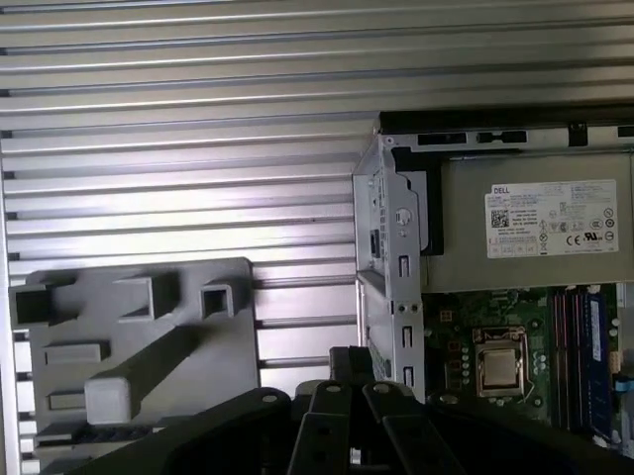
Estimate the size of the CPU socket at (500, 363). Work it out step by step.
Real size ≈ 6.5 cm
Opposite edges: (499, 328), (501, 396)
Size in the image = √((501 - 499)² + (396 - 328)²) = 68 px
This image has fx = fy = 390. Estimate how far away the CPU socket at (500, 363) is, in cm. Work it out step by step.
Depth = focal length × real size / size in the image = 390 × 6.5 / 68 = 37.3 cm
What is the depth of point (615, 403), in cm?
35.7
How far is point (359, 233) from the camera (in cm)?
36.8
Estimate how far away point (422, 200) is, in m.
0.21
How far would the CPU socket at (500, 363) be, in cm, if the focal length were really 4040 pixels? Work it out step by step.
Depth = focal length × real size / size in the image = 4040 × 6.5 / 68 = 386.2 cm
